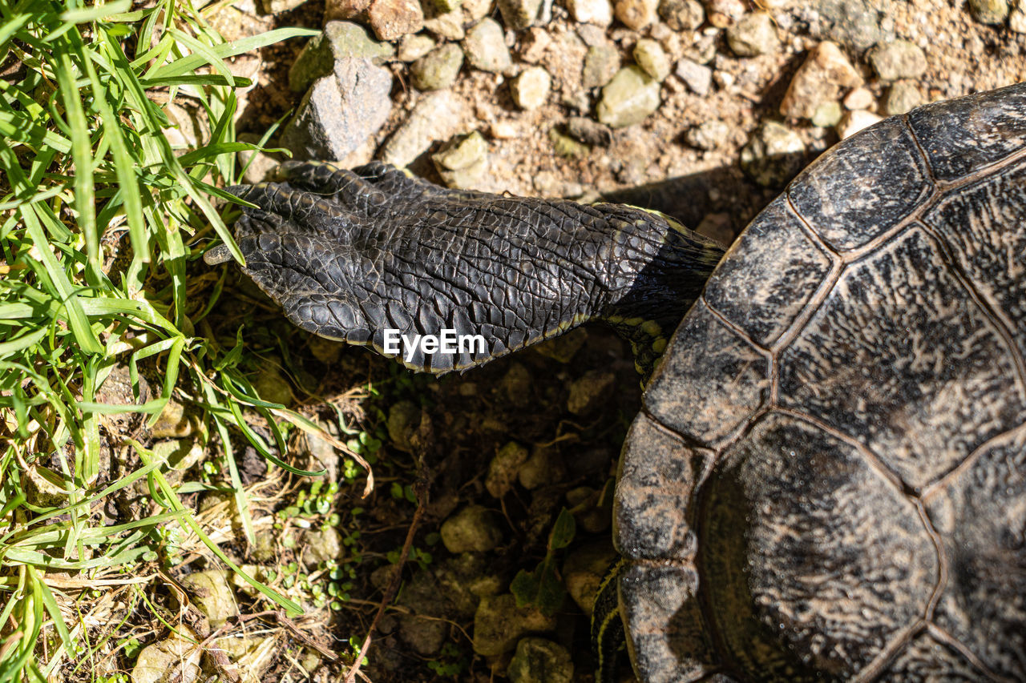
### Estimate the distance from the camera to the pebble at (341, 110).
Estimated at 6.3 inches.

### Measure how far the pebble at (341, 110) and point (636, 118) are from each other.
Just about 2.4 inches.

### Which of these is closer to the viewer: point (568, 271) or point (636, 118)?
Point (568, 271) is the nearer one.

